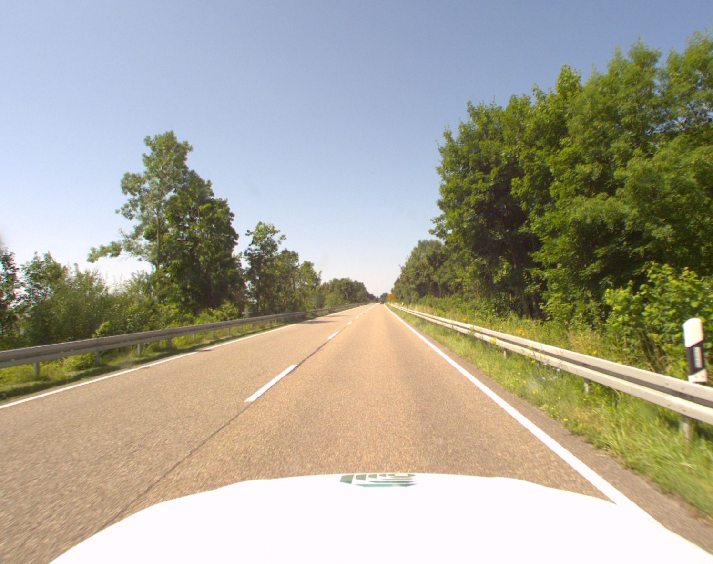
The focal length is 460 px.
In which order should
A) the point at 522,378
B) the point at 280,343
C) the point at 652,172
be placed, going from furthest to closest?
1. the point at 280,343
2. the point at 652,172
3. the point at 522,378

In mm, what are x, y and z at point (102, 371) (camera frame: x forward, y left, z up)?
(10641, 5766, -2034)

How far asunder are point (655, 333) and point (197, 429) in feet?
22.3

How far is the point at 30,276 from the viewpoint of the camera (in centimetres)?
2352

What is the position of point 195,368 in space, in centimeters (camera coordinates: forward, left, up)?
(1120, 386, -206)

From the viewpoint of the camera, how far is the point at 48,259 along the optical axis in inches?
966

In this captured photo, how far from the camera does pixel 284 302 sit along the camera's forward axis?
63.3 m

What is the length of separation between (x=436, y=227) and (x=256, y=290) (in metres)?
26.7

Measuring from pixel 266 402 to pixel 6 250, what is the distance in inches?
919

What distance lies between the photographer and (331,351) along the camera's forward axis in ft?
45.9

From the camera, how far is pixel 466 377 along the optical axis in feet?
29.0

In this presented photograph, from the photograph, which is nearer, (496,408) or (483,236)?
(496,408)

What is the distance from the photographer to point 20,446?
17.1 ft

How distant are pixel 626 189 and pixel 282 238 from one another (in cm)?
4053

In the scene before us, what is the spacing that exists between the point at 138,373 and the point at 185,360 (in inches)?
85.5

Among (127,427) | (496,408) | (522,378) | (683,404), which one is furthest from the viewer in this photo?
(522,378)

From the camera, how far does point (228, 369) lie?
10.9 m

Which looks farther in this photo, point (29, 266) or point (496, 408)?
point (29, 266)

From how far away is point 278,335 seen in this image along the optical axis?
21.5m

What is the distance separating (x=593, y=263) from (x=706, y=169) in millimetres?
4099

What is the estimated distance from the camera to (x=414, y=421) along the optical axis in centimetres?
577

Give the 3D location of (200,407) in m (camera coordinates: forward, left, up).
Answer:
(6.80, 2.27, -1.83)

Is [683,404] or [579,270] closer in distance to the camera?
[683,404]
